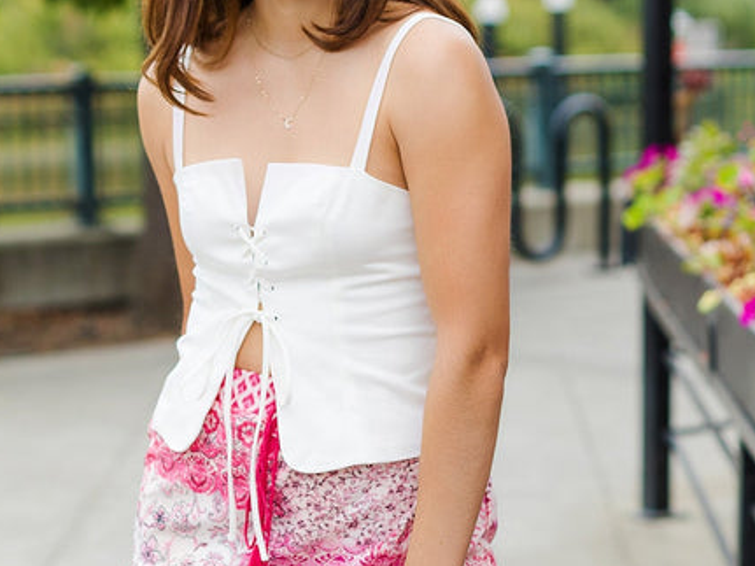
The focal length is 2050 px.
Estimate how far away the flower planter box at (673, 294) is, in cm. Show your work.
Edge pixels: (642, 228), (708, 354)
Physical size ≈ 35.3 cm
Apparent size = √((708 - 642)² + (354 - 228)²) = 142 px
Depth = focal length × physical size / apparent size = 2050 × 35.3 / 142 = 509.6 cm
